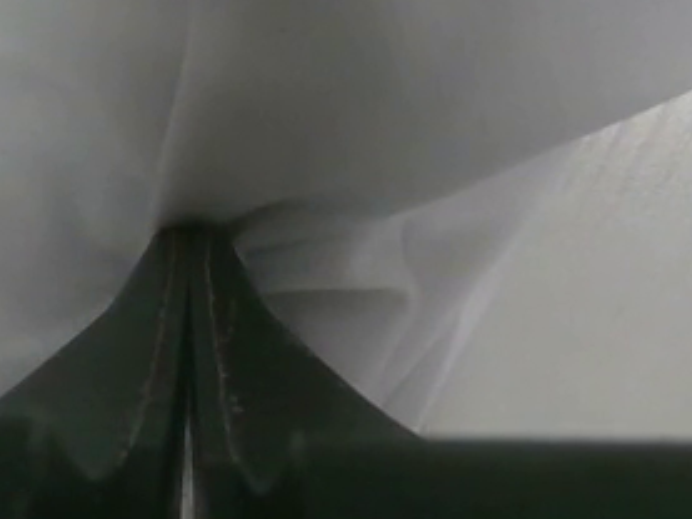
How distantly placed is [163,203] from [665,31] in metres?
0.082

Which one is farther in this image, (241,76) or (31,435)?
(241,76)

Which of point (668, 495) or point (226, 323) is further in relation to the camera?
point (226, 323)

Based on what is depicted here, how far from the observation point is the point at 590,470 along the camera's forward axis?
0.118 ft

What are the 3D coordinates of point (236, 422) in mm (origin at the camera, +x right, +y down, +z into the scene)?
(-9, 13, 80)

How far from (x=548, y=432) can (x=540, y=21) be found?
0.071m

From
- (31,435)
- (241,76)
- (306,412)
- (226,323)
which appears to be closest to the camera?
(31,435)

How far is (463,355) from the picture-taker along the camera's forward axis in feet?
0.573

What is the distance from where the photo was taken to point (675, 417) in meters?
0.177

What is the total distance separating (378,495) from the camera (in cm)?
3.4

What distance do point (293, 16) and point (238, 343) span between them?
6.4 cm

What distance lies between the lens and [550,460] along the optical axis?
0.036 metres

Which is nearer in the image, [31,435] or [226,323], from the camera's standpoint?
[31,435]

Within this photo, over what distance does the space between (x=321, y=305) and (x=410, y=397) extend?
24mm

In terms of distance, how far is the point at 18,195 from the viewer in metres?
0.156

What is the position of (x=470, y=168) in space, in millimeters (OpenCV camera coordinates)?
(20, -15, 160)

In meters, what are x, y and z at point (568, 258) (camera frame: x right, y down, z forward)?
(0.036, -0.001, 0.170)

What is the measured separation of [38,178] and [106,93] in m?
0.018

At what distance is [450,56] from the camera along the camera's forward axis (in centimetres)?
15.0

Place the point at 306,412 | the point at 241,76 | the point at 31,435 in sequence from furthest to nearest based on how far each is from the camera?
the point at 241,76
the point at 306,412
the point at 31,435

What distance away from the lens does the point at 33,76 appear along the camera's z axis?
151 mm

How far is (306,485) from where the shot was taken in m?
0.035
